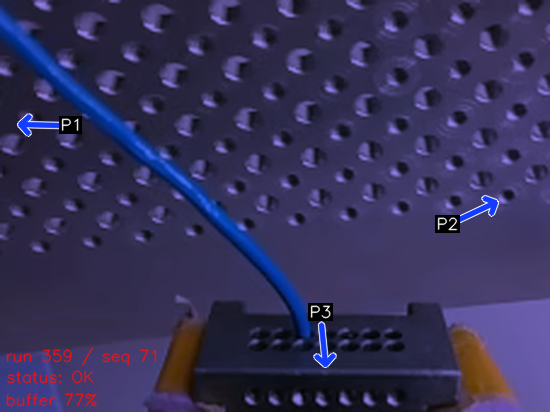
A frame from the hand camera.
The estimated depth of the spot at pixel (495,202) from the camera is 275 mm.
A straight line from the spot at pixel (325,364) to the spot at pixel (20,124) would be 173 mm long.
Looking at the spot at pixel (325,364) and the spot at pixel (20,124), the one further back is the spot at pixel (20,124).
